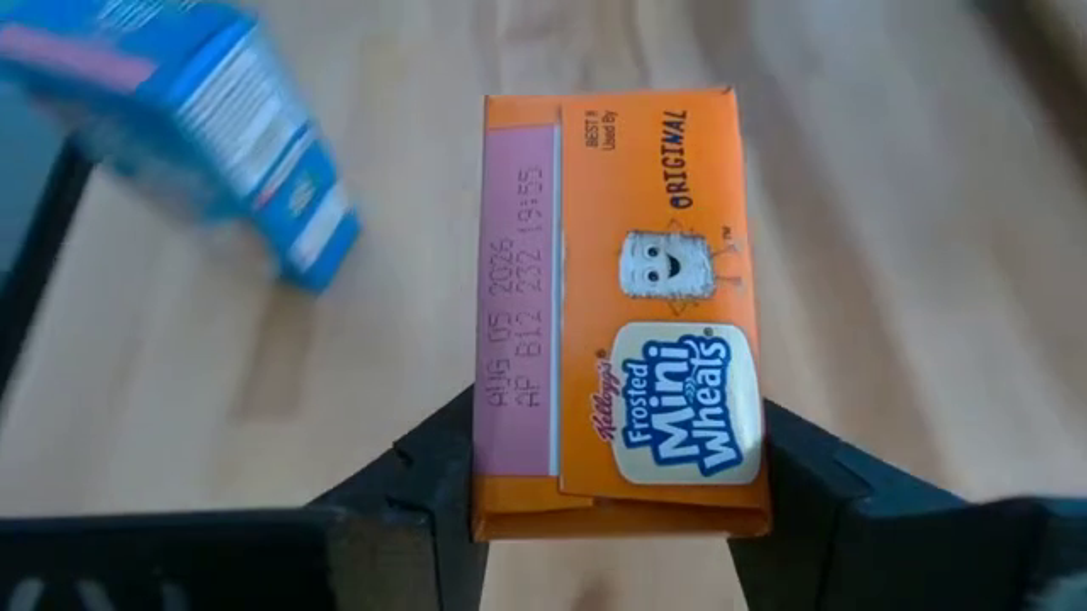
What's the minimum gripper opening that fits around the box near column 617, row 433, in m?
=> Around 0.041 metres
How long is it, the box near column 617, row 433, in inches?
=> Around 2.7 inches
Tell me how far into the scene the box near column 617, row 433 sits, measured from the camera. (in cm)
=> Around 7.7 centimetres
